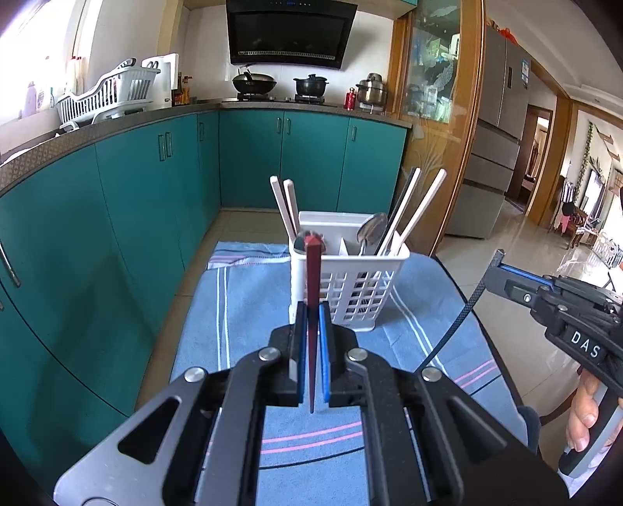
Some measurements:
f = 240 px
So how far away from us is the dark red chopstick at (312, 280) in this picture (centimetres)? 10.7 centimetres.
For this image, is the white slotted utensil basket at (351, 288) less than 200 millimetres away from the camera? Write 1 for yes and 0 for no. 0
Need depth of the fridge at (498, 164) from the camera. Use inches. 55.2 inches.
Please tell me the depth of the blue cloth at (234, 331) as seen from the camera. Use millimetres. 335 millimetres.
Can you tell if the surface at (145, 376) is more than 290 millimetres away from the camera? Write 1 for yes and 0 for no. 1
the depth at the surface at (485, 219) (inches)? 66.1 inches.
